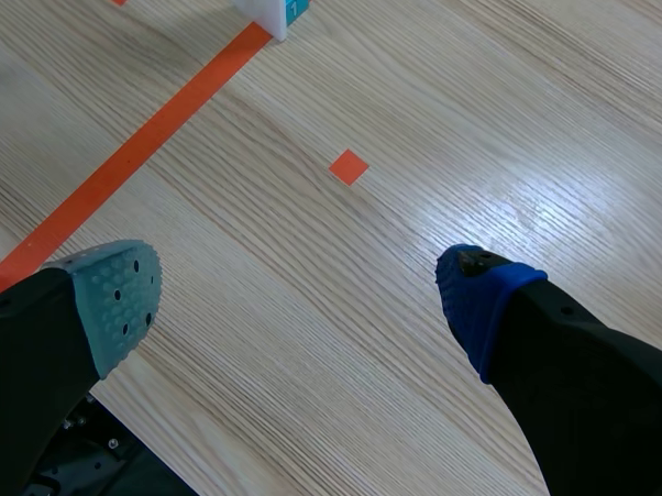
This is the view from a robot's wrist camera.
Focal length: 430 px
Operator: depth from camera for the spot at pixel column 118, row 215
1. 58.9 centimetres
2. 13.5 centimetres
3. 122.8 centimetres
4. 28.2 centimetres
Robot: 4. 28.2 centimetres
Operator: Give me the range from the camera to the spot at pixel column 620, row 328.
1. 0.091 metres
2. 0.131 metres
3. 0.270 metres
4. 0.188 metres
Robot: 3. 0.270 metres
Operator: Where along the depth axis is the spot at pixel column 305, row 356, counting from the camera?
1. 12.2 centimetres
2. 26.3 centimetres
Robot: 2. 26.3 centimetres
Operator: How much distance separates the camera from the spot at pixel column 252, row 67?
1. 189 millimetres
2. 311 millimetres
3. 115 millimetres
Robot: 2. 311 millimetres
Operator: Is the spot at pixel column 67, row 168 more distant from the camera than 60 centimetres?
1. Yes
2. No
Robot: 2. No
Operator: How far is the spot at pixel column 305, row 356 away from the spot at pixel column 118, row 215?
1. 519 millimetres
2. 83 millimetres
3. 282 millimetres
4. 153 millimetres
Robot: 4. 153 millimetres
